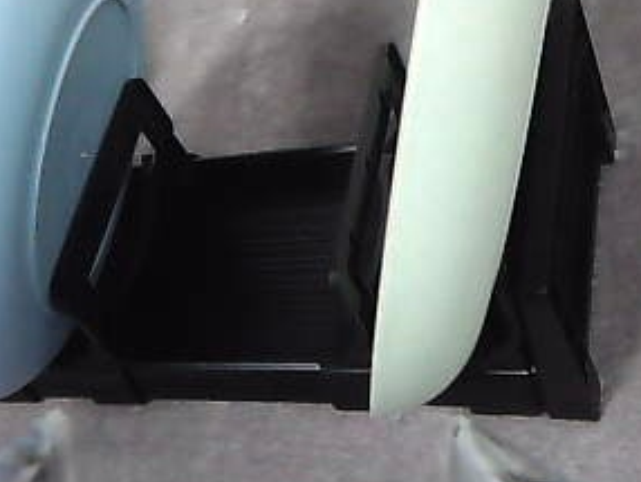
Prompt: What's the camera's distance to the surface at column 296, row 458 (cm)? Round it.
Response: 37 centimeters.

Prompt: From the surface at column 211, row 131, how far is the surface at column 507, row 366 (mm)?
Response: 214 millimeters.

